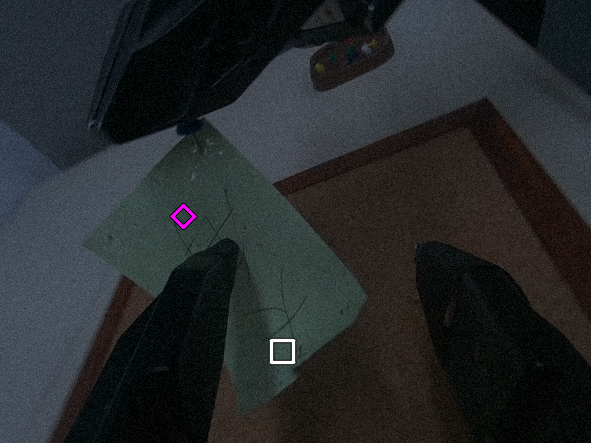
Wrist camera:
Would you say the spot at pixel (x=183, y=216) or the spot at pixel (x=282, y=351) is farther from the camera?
spot at pixel (x=282, y=351)
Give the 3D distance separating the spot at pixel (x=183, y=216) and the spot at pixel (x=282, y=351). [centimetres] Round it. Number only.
6
